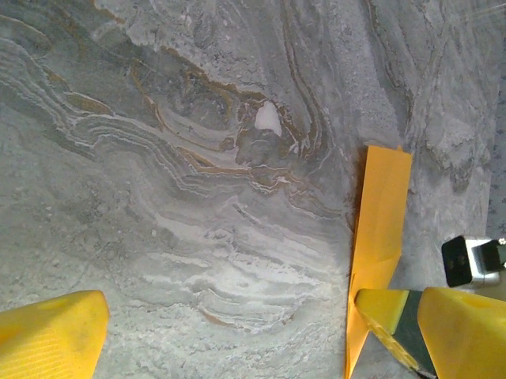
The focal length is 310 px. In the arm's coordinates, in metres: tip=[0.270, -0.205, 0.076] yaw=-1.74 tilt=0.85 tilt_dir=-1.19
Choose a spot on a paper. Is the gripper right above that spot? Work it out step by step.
Paper: at (378, 233)
Going straight down, the gripper lands at: (162, 264)
Gap right in the image: about 0.199 m
Gap up in the image: about -0.012 m (measured in the arm's xy plane; from this camera angle, the point appears above the landing spot)
Image right, in the arm's axes = (cos(yaw), sin(yaw)) = (cos(-1.74), sin(-1.74)) = (-0.168, -0.986)
Image up, in the arm's axes = (-sin(yaw), cos(yaw)) = (0.986, -0.168)
Move = gap right * image right + gap up * image up = 0.199 * (-0.168, -0.986) + (-0.012) * (0.986, -0.168) = (-0.045, -0.194) m
Target = tip + move = (0.270, -0.205) + (-0.045, -0.194) = (0.225, -0.399) m
Length of the move = sqrt((-0.045)^2 + (-0.194)^2) = 0.199 m
Lined up (within 0.02 m)? 0.199 >= 0.02, so no
